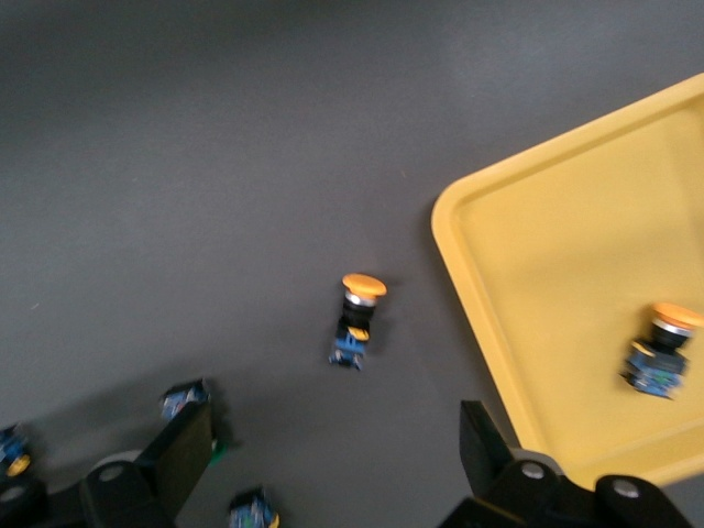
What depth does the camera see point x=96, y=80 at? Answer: approx. 36.9cm
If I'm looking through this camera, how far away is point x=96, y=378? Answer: approx. 42.9cm
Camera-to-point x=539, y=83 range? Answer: approx. 35.2cm
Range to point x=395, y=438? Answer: approx. 42.8cm
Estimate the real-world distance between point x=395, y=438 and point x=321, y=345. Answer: approx. 12.2cm
